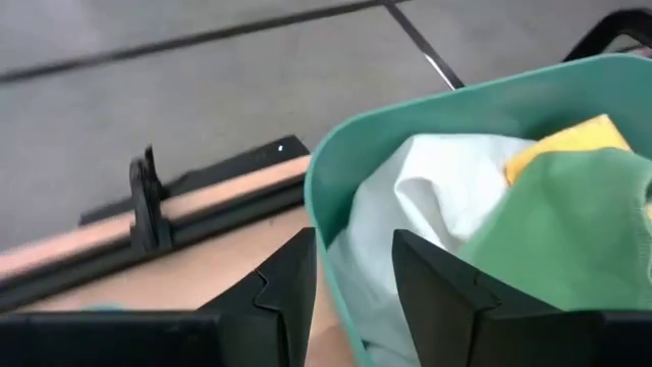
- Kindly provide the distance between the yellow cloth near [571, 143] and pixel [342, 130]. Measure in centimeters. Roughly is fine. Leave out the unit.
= 16
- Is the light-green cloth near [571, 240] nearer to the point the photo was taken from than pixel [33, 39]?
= Yes
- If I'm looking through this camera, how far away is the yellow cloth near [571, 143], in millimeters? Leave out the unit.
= 212
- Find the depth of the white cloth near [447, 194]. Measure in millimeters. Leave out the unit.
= 178
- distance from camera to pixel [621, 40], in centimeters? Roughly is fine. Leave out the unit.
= 44
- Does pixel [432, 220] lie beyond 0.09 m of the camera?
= Yes
